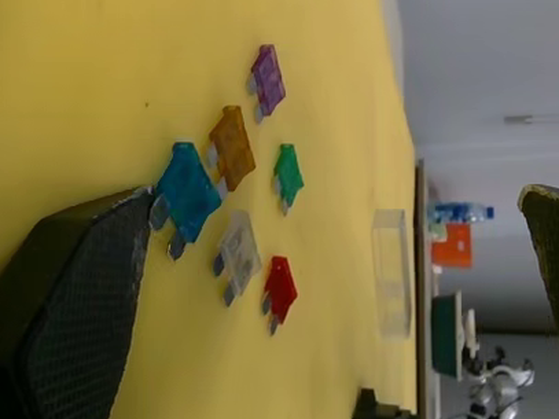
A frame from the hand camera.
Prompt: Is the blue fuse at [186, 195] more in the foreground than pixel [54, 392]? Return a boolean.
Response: False

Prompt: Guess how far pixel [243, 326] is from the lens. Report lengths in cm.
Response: I'd estimate 15.6 cm.

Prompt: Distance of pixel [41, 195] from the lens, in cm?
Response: Approximately 7.8 cm.

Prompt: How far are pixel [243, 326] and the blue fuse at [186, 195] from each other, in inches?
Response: Straight line: 2.1 in.

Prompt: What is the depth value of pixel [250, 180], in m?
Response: About 0.162 m.

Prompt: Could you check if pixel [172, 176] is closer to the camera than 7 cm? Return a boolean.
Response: False

